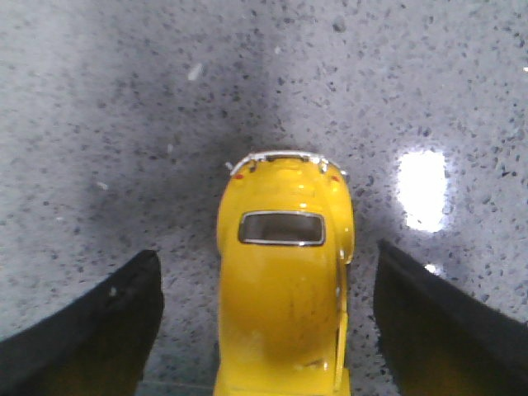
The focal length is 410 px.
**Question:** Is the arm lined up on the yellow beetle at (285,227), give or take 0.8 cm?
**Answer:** No.

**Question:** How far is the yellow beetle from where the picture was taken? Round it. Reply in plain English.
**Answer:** 12 cm or so.

